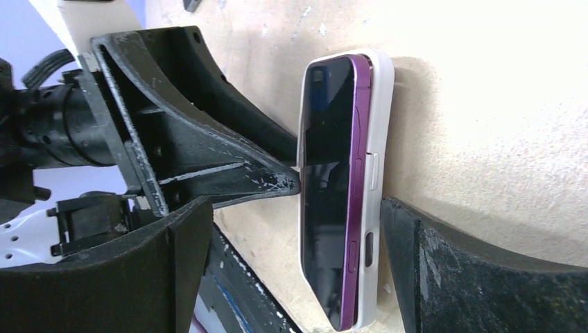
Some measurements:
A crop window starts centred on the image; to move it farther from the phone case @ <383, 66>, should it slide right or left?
Left

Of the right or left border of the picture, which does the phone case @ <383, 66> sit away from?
Left

